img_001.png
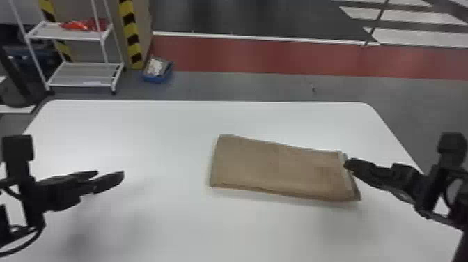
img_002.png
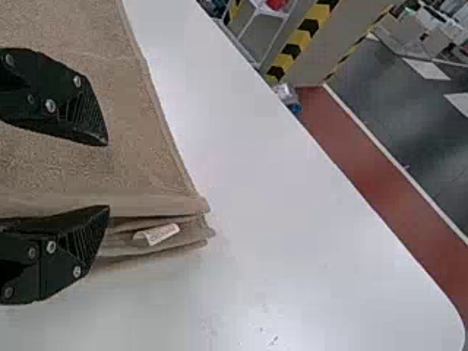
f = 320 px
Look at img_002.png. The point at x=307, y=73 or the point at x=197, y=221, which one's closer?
The point at x=197, y=221
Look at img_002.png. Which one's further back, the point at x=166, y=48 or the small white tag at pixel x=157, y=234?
The point at x=166, y=48
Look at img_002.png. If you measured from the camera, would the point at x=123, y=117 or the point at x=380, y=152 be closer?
The point at x=123, y=117
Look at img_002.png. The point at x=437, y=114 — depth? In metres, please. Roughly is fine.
4.5 meters
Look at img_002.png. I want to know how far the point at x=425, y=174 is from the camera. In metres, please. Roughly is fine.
2.9 meters
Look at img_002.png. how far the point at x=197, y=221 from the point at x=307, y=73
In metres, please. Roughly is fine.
2.5 meters
